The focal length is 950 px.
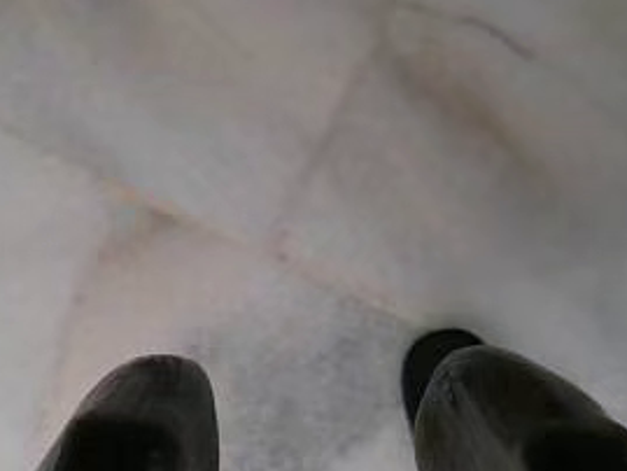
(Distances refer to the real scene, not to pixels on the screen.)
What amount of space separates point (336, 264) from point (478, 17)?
0.641 feet

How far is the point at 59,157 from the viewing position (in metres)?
0.699

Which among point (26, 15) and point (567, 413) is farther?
point (26, 15)

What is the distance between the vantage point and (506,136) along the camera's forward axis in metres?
0.663

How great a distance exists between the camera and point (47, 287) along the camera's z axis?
2.265 ft

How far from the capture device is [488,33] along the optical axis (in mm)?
672

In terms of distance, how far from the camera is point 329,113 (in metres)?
0.678

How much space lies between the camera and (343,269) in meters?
0.665

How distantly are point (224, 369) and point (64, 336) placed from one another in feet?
0.407

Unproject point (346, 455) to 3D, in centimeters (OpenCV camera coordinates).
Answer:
(2.2, 15.4, 65.0)

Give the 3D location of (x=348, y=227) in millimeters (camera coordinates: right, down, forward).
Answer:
(23, -4, 668)

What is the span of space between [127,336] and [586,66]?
0.370m

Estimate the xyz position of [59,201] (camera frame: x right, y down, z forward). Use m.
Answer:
(-0.189, -0.024, 0.695)

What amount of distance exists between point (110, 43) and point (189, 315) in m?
0.210

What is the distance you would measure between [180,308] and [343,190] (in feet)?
0.471

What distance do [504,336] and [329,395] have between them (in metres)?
0.126

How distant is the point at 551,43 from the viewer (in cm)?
66.7

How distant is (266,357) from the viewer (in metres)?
0.664

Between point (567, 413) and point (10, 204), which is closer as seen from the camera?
point (567, 413)

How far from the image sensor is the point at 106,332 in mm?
681
